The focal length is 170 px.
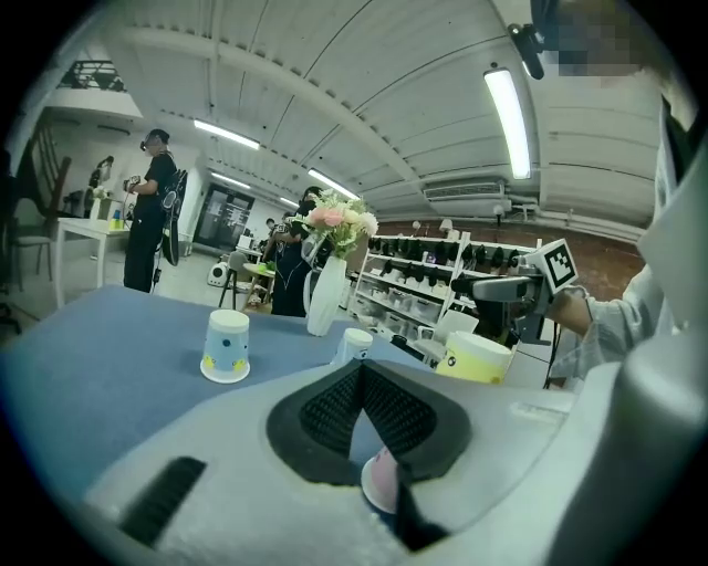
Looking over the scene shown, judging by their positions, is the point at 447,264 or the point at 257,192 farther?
the point at 257,192

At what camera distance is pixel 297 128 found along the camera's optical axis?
2.07 meters

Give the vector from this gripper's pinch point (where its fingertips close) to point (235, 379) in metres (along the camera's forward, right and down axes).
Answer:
(0.067, -0.179, 0.086)

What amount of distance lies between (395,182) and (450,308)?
8.472 ft

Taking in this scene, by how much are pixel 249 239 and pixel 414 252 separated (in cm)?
340.5

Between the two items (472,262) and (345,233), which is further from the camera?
(472,262)

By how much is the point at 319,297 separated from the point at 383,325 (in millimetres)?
2698

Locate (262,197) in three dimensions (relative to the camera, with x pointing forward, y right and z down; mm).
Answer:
(4534, -3052, -2578)

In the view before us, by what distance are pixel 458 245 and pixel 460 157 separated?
4.197ft

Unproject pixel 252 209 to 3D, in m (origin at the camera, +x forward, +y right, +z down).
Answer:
(4.550, -3.384, -2.205)

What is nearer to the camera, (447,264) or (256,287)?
(256,287)

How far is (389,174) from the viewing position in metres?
2.84

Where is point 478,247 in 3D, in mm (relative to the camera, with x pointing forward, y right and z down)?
(1990, 1627, -436)

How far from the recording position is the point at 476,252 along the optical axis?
197.0cm

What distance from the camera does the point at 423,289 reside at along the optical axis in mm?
2512

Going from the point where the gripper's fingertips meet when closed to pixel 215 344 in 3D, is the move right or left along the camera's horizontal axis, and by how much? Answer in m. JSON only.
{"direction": "left", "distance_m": 0.190}

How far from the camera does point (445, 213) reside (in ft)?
9.73

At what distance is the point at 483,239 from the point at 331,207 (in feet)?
10.20

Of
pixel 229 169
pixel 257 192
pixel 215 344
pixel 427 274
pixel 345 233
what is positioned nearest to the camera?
pixel 215 344

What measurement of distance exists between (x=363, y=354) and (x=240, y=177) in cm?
591.4

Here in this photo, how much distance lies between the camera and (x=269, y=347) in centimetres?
29.6

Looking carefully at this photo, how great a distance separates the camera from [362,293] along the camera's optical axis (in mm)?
3459

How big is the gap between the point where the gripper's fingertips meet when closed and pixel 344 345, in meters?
0.19

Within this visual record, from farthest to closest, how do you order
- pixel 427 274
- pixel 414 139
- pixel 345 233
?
pixel 427 274
pixel 414 139
pixel 345 233

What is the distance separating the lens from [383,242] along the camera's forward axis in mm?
3362

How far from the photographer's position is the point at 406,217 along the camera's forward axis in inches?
154.67

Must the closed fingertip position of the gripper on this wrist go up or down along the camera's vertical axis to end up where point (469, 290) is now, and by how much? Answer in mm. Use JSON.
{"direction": "up", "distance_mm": 38}
